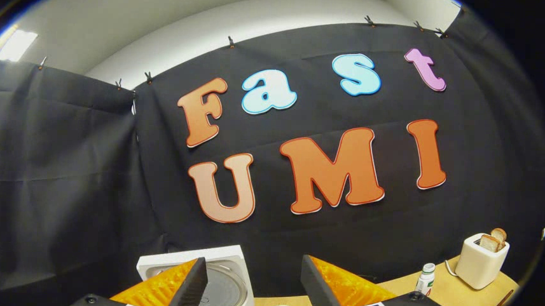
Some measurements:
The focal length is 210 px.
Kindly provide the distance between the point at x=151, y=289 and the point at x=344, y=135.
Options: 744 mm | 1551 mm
744 mm
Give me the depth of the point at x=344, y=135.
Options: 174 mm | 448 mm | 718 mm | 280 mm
718 mm
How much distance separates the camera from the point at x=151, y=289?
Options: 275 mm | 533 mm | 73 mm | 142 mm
73 mm
